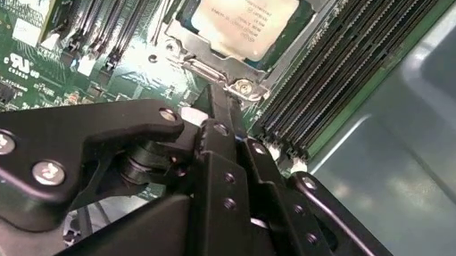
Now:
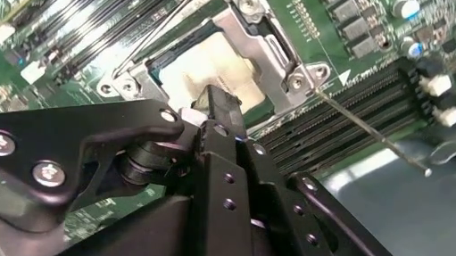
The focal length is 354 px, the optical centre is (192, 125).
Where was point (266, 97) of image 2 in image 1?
[300, 0]
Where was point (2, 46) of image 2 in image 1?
[56, 57]
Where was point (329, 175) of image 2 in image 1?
[403, 56]
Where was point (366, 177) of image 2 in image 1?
[444, 41]
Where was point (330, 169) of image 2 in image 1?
[401, 50]
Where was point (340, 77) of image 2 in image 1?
out of view
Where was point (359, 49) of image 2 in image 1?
out of view
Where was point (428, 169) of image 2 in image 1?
out of view
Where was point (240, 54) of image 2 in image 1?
out of view
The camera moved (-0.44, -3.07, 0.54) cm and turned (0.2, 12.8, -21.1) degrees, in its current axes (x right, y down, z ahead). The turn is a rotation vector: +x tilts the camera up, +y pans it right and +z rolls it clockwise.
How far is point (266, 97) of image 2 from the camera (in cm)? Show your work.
Match in image 1: (300, 0)
Lens distortion: small
With the camera's turn undone = (300, 0) rotated by (-0.2, -12.8, 21.1) degrees = (254, 39)
Shift in y = 39 - 97 = -58 px
Pixels from centre = 39 - 125 = -86 px
Depth = (focal length × move down - pixels from centre × move ahead) / shift = (354 × (-3.07) - (-86) × 0.54) / (-58) = (-1086.78 - (-46.44)) / (-58) = -1040.34 / (-58) = 17.9 cm
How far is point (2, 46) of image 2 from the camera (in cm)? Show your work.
Match in image 1: (56, 57)
Lens distortion: small
With the camera's turn undone = (56, 57) rotated by (-0.2, -12.8, 21.1) degrees = (-4, -14)
Shift in y = -14 - 46 = -60 px
Pixels from centre = -14 - 125 = -139 px
Depth = (focal length × move down - pixels from centre × move ahead) / shift = (354 × (-3.07) - (-139) × 0.54) / (-60) = (-1086.78 - (-75.06)) / (-60) = -1011.72 / (-60) = 16.9 cm
